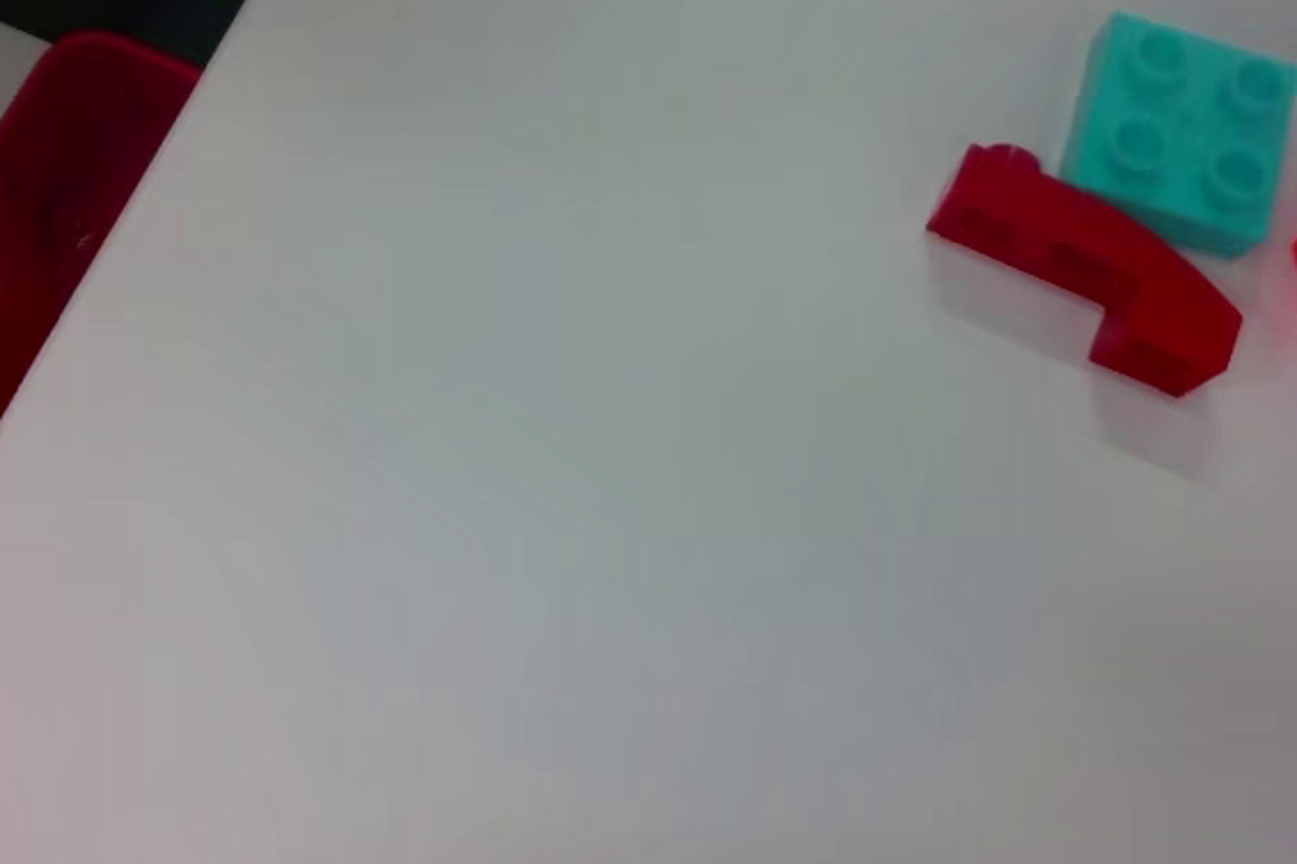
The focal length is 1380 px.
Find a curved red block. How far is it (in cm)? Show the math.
Location: (1082, 269)
Opposite edges: (958, 165), (1218, 372)
Size in the image = √((1218 - 958)² + (372 - 165)²) = 332 px
Real size ≈ 4.7 cm
Distance = focal length × real size / size in the image = 1380 × 4.7 / 332 = 19.5 cm
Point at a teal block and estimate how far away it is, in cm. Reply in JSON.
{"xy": [1176, 124], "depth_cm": 21.6}
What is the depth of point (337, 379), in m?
0.205
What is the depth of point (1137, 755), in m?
0.199
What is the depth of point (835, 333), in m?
0.214
